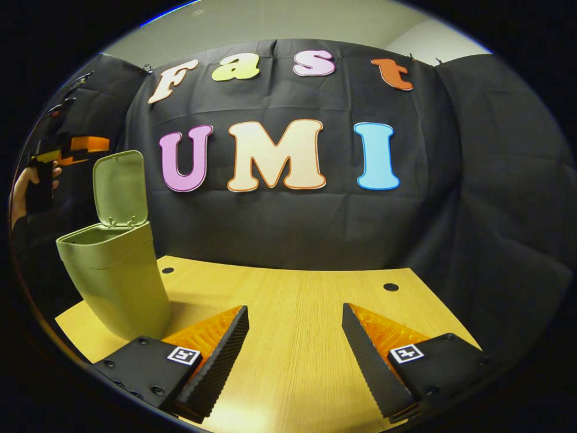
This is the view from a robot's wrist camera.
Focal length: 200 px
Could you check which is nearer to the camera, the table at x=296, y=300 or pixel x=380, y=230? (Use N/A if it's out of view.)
The table at x=296, y=300.
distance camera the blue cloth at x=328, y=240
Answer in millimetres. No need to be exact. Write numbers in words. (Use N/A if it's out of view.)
N/A
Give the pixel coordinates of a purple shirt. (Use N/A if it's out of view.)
N/A
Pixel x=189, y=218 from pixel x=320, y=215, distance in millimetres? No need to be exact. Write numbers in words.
Five hundred twenty-seven millimetres.
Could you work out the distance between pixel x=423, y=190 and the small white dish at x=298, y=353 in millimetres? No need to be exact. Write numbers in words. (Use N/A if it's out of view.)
N/A
